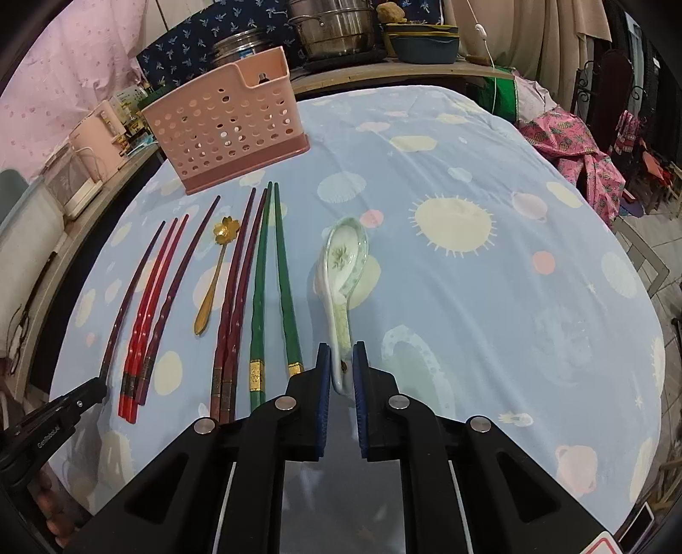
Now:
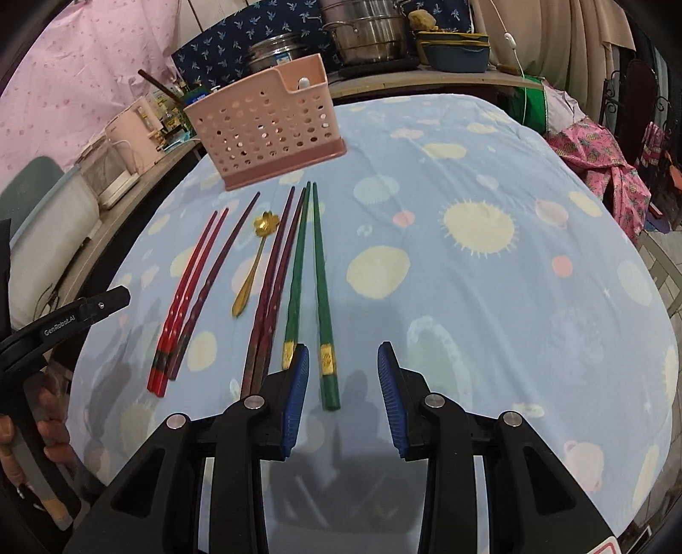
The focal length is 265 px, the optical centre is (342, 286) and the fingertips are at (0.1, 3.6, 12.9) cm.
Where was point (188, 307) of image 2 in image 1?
[151, 325]
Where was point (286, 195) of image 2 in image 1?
[246, 198]
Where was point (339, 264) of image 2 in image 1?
[304, 271]
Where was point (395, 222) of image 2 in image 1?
[363, 222]
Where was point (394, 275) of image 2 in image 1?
[364, 281]
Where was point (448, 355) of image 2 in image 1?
[427, 368]
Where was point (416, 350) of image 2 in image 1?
[392, 364]
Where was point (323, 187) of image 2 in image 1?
[285, 187]
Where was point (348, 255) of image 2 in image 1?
[313, 261]
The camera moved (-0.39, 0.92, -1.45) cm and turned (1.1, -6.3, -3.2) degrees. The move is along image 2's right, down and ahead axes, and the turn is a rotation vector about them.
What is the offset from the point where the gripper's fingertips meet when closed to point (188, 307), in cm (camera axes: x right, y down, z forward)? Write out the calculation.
Same point in image 1: (151, 325)
Lens distortion: too large to triangulate
Estimated depth ≈ 22.0 cm
Right of the camera ≈ -14.6 cm
Down from the camera ≈ 1.9 cm
Offset = (right, down, depth) - fingertips = (-14.6, 1.9, 22.0) - (0.1, 3.6, 12.9) = (-14.7, -1.7, 9.1) cm
Between the fingers? no
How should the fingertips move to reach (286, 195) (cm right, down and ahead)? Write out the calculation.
Same point in image 1: (246, 198)
Lens distortion: small
With the camera's turn undone = (246, 198) rotated by (-1.1, 6.3, 3.2) degrees = (283, 202)
Parallax in y = 202 - 195 = 7 px, too small to triangulate
Estimated depth ≈ 28.7 cm
Right of the camera ≈ -6.5 cm
Down from the camera ≈ -10.4 cm
Offset = (right, down, depth) - fingertips = (-6.5, -10.4, 28.7) - (0.1, 3.6, 12.9) = (-6.6, -14.0, 15.8) cm
Between the fingers? no
